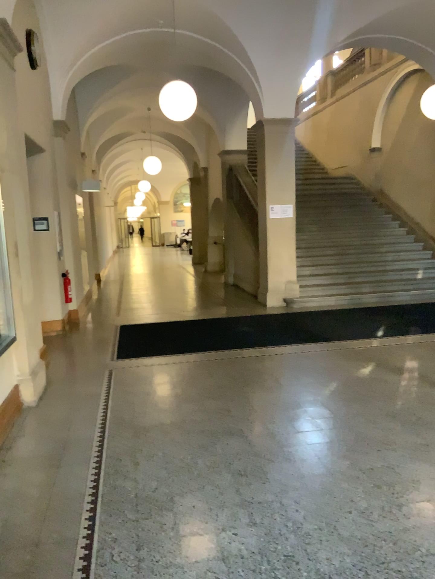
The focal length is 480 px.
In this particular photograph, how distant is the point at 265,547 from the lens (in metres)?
2.34

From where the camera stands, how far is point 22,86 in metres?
4.41

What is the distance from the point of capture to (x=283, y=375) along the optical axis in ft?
16.2

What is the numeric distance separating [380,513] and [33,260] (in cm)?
373

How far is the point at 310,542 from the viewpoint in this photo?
2.36 metres

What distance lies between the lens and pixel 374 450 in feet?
10.7

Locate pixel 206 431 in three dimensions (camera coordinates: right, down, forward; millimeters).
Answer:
(-78, 1120, 3637)

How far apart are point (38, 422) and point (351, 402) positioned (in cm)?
258

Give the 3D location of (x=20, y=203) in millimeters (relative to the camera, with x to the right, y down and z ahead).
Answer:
(-1722, -700, 4250)

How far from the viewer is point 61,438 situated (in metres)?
3.58

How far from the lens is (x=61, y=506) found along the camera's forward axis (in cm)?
273

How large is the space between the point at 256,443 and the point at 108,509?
3.77 feet

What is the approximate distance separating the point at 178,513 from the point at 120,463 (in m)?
0.71

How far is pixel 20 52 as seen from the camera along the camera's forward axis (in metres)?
4.39

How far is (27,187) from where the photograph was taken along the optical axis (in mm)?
4492

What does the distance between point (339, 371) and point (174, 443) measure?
2.18 metres

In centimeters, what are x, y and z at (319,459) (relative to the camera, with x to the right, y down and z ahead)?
(67, 115, 316)
